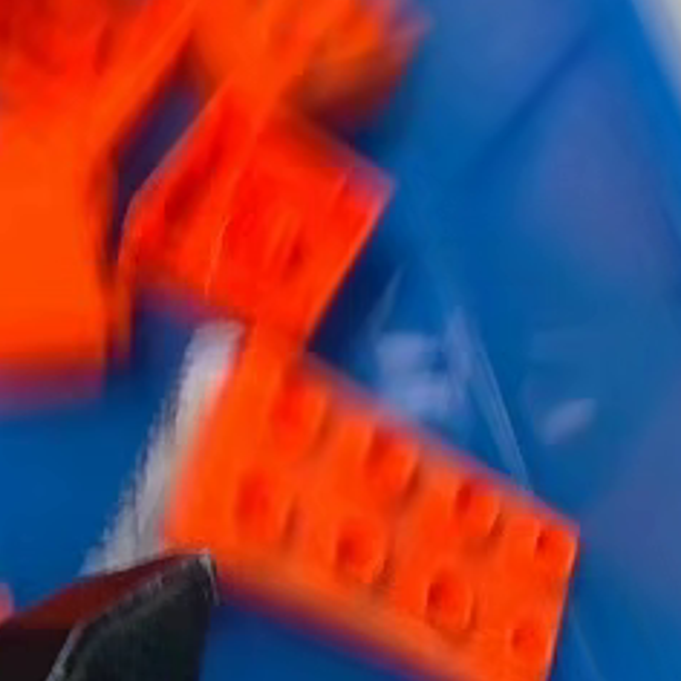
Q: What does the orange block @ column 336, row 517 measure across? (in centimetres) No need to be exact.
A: It's about 3 cm across.
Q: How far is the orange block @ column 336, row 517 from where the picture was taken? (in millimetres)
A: It's about 156 mm away.
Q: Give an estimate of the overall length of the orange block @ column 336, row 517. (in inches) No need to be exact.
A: around 2 in
